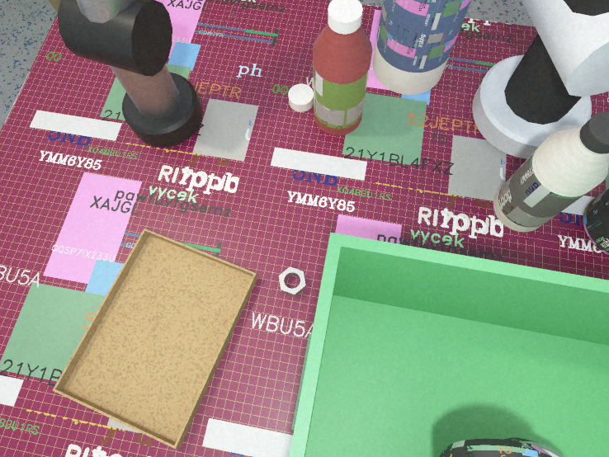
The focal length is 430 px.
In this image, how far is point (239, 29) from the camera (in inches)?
22.59

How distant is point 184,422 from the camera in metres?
0.410

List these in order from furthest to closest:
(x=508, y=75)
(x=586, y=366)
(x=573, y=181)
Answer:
(x=508, y=75), (x=586, y=366), (x=573, y=181)

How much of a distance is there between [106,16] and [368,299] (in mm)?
345

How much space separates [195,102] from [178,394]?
12.34 inches

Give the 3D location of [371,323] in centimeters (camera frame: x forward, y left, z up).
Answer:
(43.6, -6.8, -9.6)

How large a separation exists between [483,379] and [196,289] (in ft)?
0.980

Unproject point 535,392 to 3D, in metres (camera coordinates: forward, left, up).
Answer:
(0.409, -0.221, -0.156)

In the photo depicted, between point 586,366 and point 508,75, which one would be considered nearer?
point 586,366

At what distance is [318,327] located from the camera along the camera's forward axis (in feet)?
0.894

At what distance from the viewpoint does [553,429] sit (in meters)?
0.398

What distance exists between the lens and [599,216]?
435mm

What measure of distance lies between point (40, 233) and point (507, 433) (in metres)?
0.519

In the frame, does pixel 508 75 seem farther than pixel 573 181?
Yes

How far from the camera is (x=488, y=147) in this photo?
0.503 metres

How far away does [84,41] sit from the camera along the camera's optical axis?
381 millimetres

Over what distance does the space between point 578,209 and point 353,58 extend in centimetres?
29.9

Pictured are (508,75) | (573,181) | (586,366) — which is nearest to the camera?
(573,181)

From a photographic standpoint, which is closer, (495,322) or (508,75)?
(495,322)

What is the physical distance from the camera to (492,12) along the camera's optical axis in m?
1.338

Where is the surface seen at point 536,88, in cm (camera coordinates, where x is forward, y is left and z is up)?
(43.3, -23.3, 14.0)

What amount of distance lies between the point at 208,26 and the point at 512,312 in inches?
19.69

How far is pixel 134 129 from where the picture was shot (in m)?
0.490
